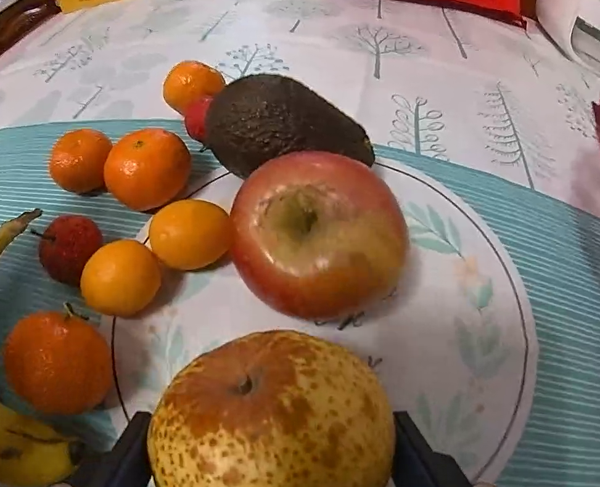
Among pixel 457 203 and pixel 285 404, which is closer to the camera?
pixel 285 404

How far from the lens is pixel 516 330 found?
15.6cm

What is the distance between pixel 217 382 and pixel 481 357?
0.394 ft

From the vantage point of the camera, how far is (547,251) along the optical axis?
0.606 feet

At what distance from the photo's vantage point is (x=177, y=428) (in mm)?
77

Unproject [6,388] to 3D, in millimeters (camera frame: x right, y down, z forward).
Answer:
(-143, 63, 132)

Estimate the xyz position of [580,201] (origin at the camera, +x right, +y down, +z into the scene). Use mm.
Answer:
(198, -40, 213)

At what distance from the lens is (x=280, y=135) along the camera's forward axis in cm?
16.2

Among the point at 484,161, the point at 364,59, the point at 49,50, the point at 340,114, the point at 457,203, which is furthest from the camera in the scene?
the point at 49,50

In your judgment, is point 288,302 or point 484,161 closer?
point 288,302

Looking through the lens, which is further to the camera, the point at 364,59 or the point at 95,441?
the point at 364,59

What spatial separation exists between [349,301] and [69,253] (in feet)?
0.410

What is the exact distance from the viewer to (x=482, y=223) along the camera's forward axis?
0.193m

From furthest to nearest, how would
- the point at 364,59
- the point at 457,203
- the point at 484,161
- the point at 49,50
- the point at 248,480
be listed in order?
the point at 49,50 > the point at 364,59 > the point at 484,161 > the point at 457,203 > the point at 248,480

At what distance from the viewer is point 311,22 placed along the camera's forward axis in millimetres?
348

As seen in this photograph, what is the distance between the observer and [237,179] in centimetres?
20.5

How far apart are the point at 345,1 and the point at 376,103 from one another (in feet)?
0.827

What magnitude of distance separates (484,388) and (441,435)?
3.0 cm

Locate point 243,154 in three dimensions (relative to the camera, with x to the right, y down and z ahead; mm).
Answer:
(-25, -41, 167)

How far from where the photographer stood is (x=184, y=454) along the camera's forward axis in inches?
2.81

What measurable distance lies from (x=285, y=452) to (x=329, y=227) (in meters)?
0.073

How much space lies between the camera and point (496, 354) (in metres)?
0.149

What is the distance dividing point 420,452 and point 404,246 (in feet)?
0.237
